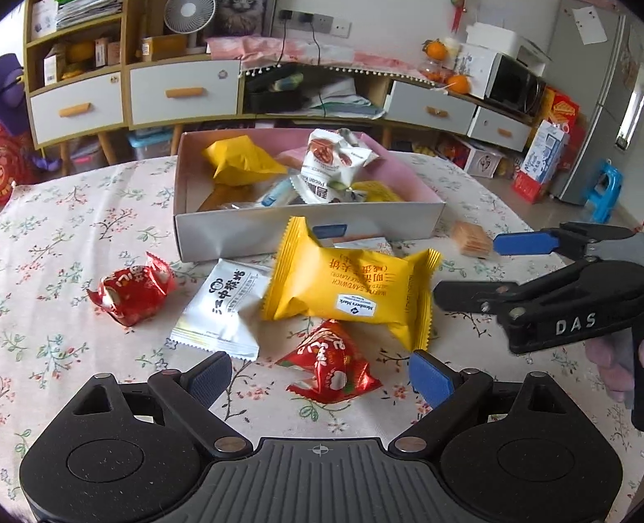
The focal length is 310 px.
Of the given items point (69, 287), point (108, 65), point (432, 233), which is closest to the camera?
point (69, 287)

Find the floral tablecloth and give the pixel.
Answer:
(52, 226)

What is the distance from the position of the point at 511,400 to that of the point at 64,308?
0.949 feet

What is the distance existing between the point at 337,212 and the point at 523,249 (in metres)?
0.161

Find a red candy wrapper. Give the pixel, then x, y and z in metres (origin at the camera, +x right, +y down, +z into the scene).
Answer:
[332,364], at (0.005, 0.053, 0.155)

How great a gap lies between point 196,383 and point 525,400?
0.354ft

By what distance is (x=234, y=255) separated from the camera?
0.812 ft

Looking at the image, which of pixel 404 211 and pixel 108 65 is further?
pixel 108 65

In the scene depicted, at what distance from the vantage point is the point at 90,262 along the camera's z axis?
0.223 m

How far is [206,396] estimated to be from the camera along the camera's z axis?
104 millimetres

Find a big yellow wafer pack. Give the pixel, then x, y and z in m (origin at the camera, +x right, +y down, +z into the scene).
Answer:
(349,286), at (0.017, 0.015, 0.186)

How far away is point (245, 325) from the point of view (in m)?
0.189

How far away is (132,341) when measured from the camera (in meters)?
0.179

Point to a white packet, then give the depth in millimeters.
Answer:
[225,310], 192 millimeters

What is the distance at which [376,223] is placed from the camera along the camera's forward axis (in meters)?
0.278

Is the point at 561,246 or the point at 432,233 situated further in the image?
the point at 432,233

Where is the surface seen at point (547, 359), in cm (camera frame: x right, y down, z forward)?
(20.8, 8.6, 21.6)

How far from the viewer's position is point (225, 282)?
8.34 inches

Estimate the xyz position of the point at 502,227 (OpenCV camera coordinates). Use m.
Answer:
(0.259, -0.052, 0.387)

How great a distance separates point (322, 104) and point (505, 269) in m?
0.941

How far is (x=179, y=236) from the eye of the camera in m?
0.217
